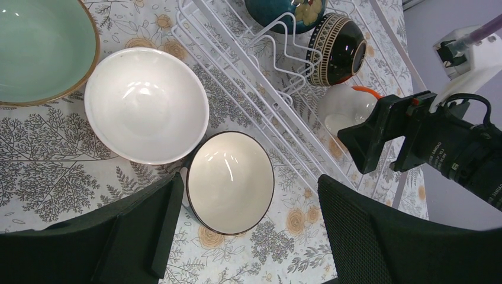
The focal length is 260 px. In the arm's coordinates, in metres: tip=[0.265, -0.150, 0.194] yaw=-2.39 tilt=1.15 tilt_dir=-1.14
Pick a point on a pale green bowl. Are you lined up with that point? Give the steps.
Pale green bowl: pixel (41, 50)
Spot straight below the gripper: (159, 183)
Offset right in the picture ≈ -0.123 m
Offset up in the picture ≈ 0.126 m
Picture right, in the arm's axes = (cos(yaw), sin(yaw)) = (cos(-2.39), sin(-2.39)) = (-0.731, -0.683)
Picture up, in the arm's axes = (-sin(yaw), cos(yaw)) = (0.683, -0.731)
Move = offset right × picture right + offset up × picture up = -0.123 × (-0.731, -0.683) + 0.126 × (0.683, -0.731) = (0.176, -0.008) m
Goal = tip + move = (0.265, -0.150) + (0.176, -0.008) = (0.441, -0.158) m
Length of the move = √(0.176² + (-0.008)²) = 0.176 m
Lined up (within 0.02 m)? 0.176 ≥ 0.02, so no
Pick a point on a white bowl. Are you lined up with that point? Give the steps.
White bowl: pixel (145, 103)
Spot straight below the gripper: (159, 183)
Offset right in the picture ≈ -0.025 m
Offset up in the picture ≈ 0.089 m
Picture right, in the arm's axes = (cos(yaw), sin(yaw)) = (cos(-2.39), sin(-2.39)) = (-0.731, -0.683)
Picture up, in the arm's axes = (-sin(yaw), cos(yaw)) = (0.683, -0.731)
Move = offset right × picture right + offset up × picture up = -0.025 × (-0.731, -0.683) + 0.089 × (0.683, -0.731) = (0.079, -0.048) m
Goal = tip + move = (0.265, -0.150) + (0.079, -0.048) = (0.344, -0.198) m
Length of the move = √(0.079² + (-0.048)²) = 0.092 m
Lined up (within 0.02 m)? 0.092 ≥ 0.02, so no
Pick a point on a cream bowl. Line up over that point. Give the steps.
Cream bowl: pixel (230, 180)
Spot straight below the gripper: (159, 183)
Offset right in the picture ≈ 0.094 m
Offset up in the picture ≈ 0.005 m
Picture right, in the arm's axes = (cos(yaw), sin(yaw)) = (cos(-2.39), sin(-2.39)) = (-0.731, -0.683)
Picture up, in the arm's axes = (-sin(yaw), cos(yaw)) = (0.683, -0.731)
Move = offset right × picture right + offset up × picture up = 0.094 × (-0.731, -0.683) + 0.005 × (0.683, -0.731) = (-0.065, -0.068) m
Goal = tip + move = (0.265, -0.150) + (-0.065, -0.068) = (0.200, -0.218) m
Length of the move = √((-0.065)² + (-0.068)²) = 0.094 m
Lined up already (within 0.02 m)? 0.094 ≥ 0.02, so no
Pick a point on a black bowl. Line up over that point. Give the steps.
Black bowl: pixel (338, 42)
Spot straight below the gripper: (159, 183)
Offset right in the picture ≈ 0.201 m
Offset up in the picture ≈ 0.196 m
Picture right, in the arm's axes = (cos(yaw), sin(yaw)) = (cos(-2.39), sin(-2.39)) = (-0.731, -0.683)
Picture up, in the arm's axes = (-sin(yaw), cos(yaw)) = (0.683, -0.731)
Move = offset right × picture right + offset up × picture up = 0.201 × (-0.731, -0.683) + 0.196 × (0.683, -0.731) = (-0.013, -0.281) m
Goal = tip + move = (0.265, -0.150) + (-0.013, -0.281) = (0.252, -0.431) m
Length of the move = √((-0.013)² + (-0.281)²) = 0.281 m
Lined up already (within 0.02 m)? 0.281 ≥ 0.02, so no
